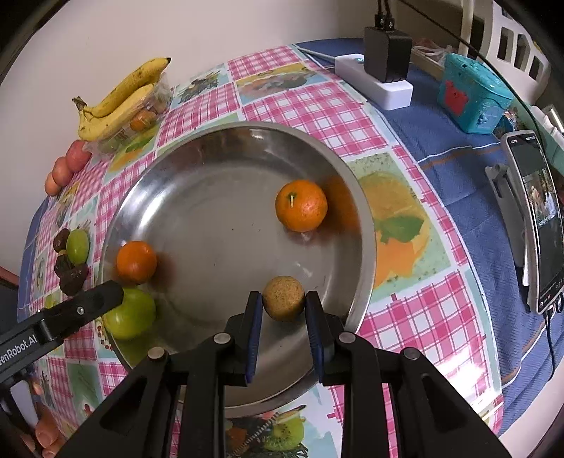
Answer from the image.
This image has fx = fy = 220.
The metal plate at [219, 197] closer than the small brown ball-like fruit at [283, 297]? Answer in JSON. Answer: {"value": false}
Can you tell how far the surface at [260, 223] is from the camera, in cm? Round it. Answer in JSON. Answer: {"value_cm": 17}
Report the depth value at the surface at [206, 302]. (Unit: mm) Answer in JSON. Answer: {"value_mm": 157}
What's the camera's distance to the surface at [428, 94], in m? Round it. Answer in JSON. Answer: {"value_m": 0.19}
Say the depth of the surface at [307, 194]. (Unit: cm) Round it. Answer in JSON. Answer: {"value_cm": 14}
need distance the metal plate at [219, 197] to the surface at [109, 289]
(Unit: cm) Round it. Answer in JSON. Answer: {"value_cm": 12}
